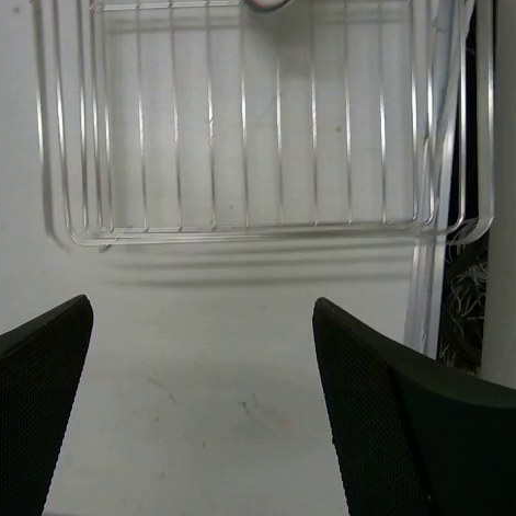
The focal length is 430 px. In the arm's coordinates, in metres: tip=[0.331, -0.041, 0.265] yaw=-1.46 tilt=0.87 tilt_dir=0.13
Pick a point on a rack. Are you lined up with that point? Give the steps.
Rack: pixel (209, 121)
Spot straight below the gripper: (219, 271)
Error right in the picture ≈ -0.010 m
Error up in the picture ≈ 0.139 m
Picture right, in the arm's axes = (cos(yaw), sin(yaw)) = (cos(-1.46), sin(-1.46)) = (0.111, -0.994)
Picture up, in the arm's axes = (-sin(yaw), cos(yaw)) = (0.994, 0.111)
Move = error right × picture right + error up × picture up = -0.010 × (0.111, -0.994) + 0.139 × (0.994, 0.111) = (0.137, 0.025) m
Target = tip + move = (0.331, -0.041) + (0.137, 0.025) = (0.468, -0.016) m
Length of the move = √(0.137² + 0.025²) = 0.139 m
Lined up (within 0.02 m)? 0.139 ≥ 0.02, so no
